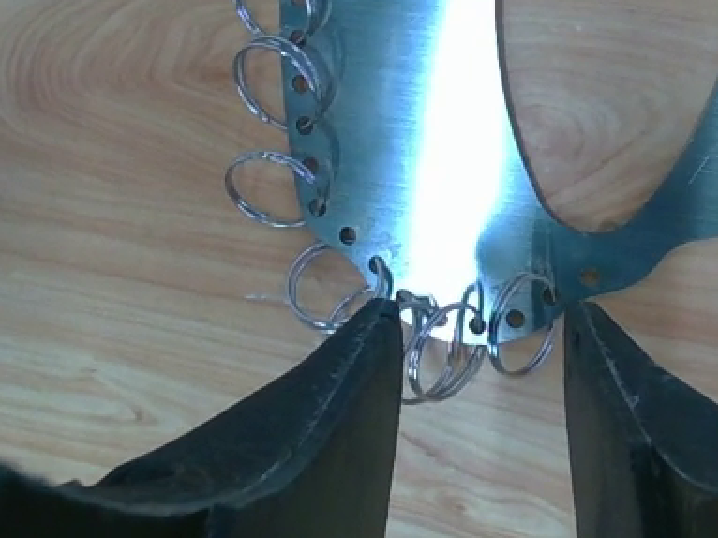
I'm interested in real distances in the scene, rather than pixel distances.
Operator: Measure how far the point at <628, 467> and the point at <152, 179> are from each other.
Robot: 16.0 centimetres
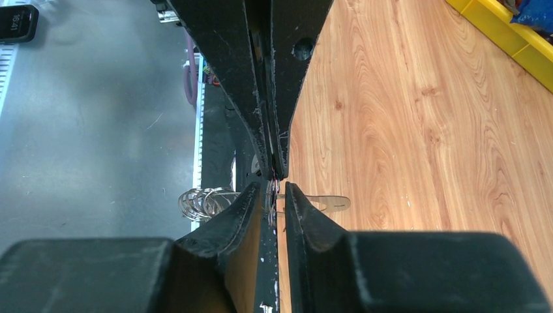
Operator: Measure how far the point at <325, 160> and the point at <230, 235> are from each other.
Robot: 39.5 centimetres
